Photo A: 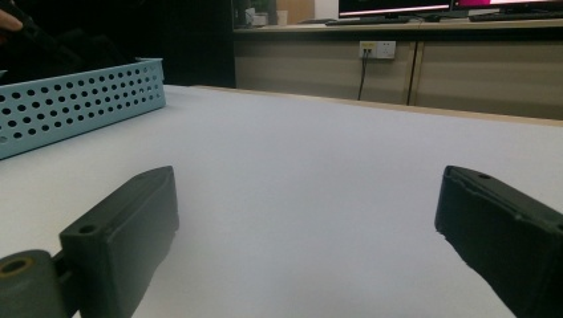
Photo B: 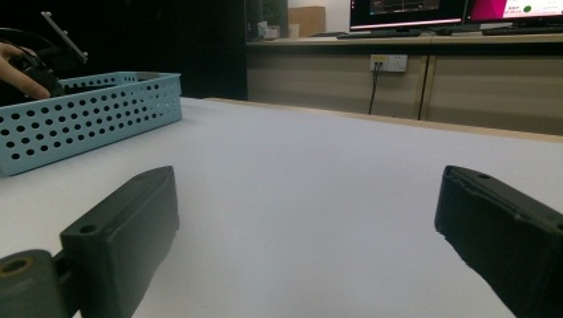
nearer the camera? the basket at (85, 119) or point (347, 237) That would be point (347, 237).
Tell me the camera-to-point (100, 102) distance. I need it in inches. Point (100, 102) sits about 16.3 inches away.
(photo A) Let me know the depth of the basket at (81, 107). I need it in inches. Depth: 16.1 inches.
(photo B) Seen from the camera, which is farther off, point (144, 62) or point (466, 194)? Point (144, 62) is further away.
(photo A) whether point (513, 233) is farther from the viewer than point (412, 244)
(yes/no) no
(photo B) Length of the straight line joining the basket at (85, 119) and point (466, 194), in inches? My estimate is 18.3 inches.
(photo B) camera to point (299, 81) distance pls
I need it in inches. Close to 65.8 inches.
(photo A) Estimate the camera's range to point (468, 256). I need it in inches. 3.2 inches, roughly.
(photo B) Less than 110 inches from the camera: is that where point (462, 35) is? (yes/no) yes
